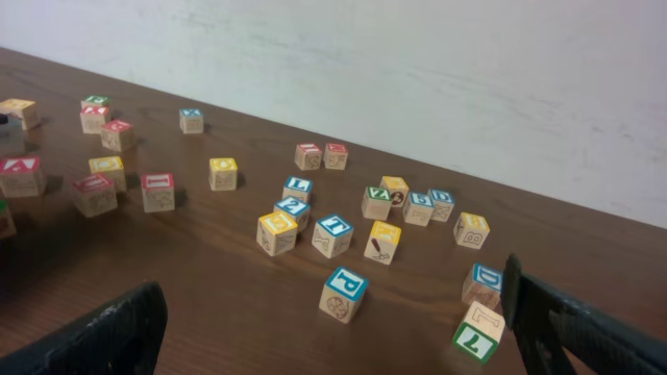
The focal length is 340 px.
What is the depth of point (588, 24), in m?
0.472
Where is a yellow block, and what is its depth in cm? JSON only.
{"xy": [388, 232], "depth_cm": 36.2}
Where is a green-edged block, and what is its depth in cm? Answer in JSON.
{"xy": [471, 340], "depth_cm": 28.5}
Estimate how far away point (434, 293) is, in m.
0.345
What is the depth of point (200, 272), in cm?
30.9
